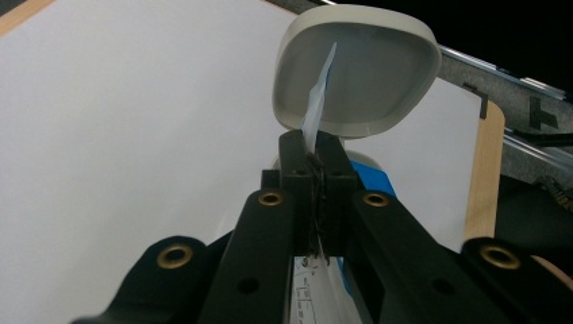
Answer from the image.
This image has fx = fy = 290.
**Do you think point (275, 208) or point (399, 73) is closer to the camera?
(A) point (275, 208)
(B) point (399, 73)**
(A)

**Tell me which of point (549, 103) and point (196, 85) sits nearer to the lens.
(A) point (549, 103)
(B) point (196, 85)**
(B)

**Work out how far point (412, 26) is from the camera's viewpoint.
(A) 11.5 cm
(B) 8.1 cm**
(A)

**Let me know the depth of point (514, 143).
(A) 118.5 cm
(B) 57.4 cm
(C) 244.7 cm
(D) 505.2 cm**
(A)

**I'd like the distance from the camera to point (511, 81).
(A) 133.7 cm
(B) 371.8 cm
(C) 619.9 cm
(D) 222.9 cm**
(A)

